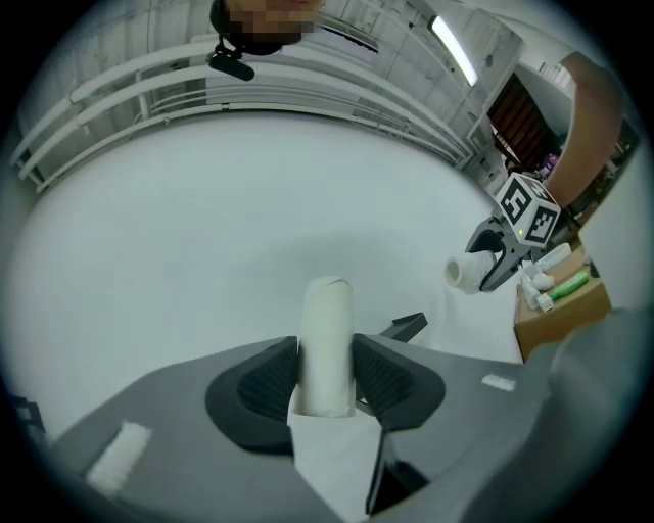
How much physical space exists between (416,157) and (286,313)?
5.641 ft

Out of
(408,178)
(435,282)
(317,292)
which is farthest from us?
(408,178)

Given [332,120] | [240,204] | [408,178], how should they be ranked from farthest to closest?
[332,120] > [408,178] > [240,204]

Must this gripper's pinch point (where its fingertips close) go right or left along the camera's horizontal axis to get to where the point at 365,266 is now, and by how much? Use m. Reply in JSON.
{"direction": "right", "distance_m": 0.084}

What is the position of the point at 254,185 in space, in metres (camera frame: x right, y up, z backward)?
(-0.210, 0.220, -0.404)

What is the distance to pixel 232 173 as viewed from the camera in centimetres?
41.0

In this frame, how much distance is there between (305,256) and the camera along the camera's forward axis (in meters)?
0.33

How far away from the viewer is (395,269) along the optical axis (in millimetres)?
386

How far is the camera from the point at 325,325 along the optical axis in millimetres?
115

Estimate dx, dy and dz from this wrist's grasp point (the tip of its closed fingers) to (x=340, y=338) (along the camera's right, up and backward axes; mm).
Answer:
(3, -6, 0)

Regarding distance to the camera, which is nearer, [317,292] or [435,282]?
[317,292]

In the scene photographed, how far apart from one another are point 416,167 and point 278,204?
3.909 feet

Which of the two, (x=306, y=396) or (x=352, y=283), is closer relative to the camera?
(x=306, y=396)

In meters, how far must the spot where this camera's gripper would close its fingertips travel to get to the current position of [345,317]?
0.02

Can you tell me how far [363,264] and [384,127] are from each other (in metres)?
1.68

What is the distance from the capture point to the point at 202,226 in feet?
0.96

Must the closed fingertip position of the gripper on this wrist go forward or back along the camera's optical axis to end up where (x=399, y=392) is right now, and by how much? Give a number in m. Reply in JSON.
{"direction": "back", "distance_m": 0.050}

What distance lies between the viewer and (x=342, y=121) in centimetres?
113.1

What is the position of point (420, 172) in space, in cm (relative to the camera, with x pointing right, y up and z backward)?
(70.2, 66.3, -96.3)

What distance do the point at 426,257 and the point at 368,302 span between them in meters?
0.29

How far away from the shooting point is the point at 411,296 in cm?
35.7

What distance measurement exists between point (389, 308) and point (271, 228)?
326mm

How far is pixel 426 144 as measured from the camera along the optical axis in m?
1.66

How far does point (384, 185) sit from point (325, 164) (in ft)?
0.90

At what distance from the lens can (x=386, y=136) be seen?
1367 millimetres

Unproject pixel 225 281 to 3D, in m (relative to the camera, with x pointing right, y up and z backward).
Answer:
(-0.187, -0.039, -0.255)
